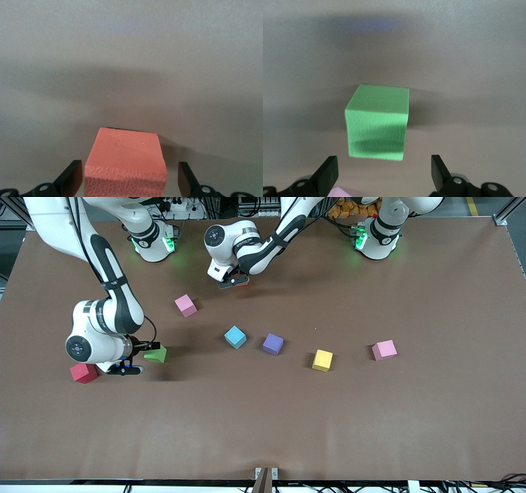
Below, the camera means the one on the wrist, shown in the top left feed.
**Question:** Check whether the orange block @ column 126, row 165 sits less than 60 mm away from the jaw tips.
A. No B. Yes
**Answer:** B.

